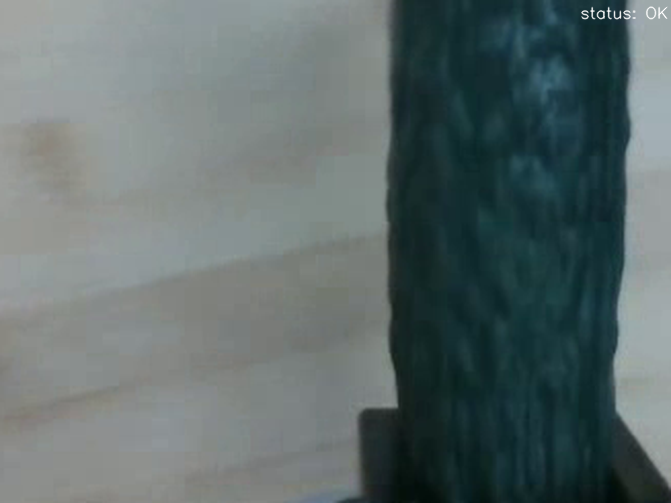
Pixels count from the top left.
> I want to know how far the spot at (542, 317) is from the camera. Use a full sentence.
The spot at (542, 317) has a depth from the camera of 144 millimeters.
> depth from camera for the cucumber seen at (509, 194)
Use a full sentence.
In camera coordinates, the cucumber seen at (509, 194) has a depth of 144 millimeters.
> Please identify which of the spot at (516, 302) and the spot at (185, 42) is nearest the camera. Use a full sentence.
In the comparison between the spot at (516, 302) and the spot at (185, 42), the closer to the camera is the spot at (516, 302).
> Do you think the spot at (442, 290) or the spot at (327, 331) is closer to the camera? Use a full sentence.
In the comparison between the spot at (442, 290) and the spot at (327, 331), the closer to the camera is the spot at (442, 290).
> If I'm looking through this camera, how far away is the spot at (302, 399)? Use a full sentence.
The spot at (302, 399) appears at a camera distance of 299 millimeters.
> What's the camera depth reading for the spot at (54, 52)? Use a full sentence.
The distance from the camera to the spot at (54, 52) is 318 millimeters.
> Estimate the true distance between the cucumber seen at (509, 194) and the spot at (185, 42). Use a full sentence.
The 3D distance between the cucumber seen at (509, 194) and the spot at (185, 42) comes to 191 millimeters.
